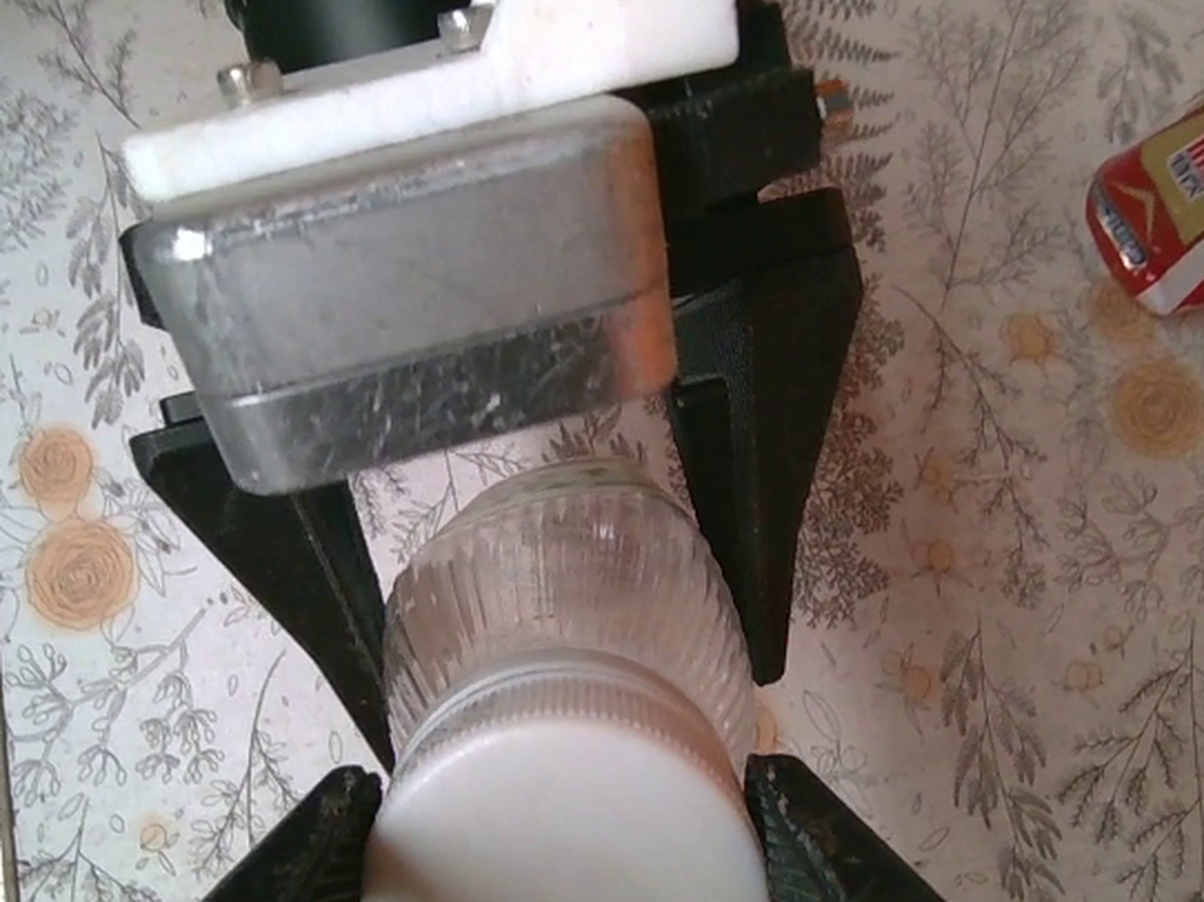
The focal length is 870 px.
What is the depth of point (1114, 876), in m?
0.30
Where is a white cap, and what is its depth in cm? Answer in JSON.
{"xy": [567, 883], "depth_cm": 7.9}
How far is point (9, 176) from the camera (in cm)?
32.5
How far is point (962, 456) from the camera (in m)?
0.32
